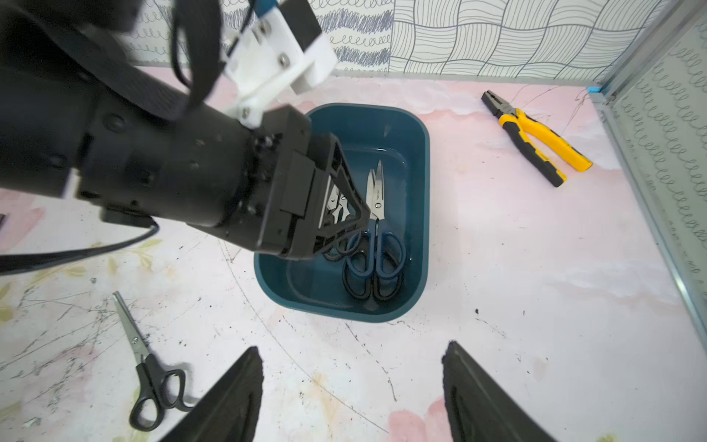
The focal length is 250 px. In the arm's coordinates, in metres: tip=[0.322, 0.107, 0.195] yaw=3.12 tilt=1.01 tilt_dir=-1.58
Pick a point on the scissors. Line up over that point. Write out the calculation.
Scissors: pixel (153, 376)
Where the gripper would land: (355, 369)
Offset right in the picture ~ -0.202 m
Offset up in the picture ~ -0.007 m
Picture right, in the arm's axes = (cos(yaw), sin(yaw)) = (cos(3.12), sin(3.12)) = (-1.000, 0.022)
Picture up, in the arm's axes = (-sin(yaw), cos(yaw)) = (-0.022, -1.000)
Move = offset right * picture right + offset up * picture up = -0.202 * (-1.000, 0.022) + (-0.007) * (-0.022, -1.000) = (0.202, 0.003) m
Goal = tip + move = (0.322, 0.107) + (0.202, 0.003) = (0.524, 0.110) m
Distance to move = sqrt(0.202**2 + 0.003**2) = 0.202 m
Lined up to begin with (within 0.02 m)? 0.202 >= 0.02, so no
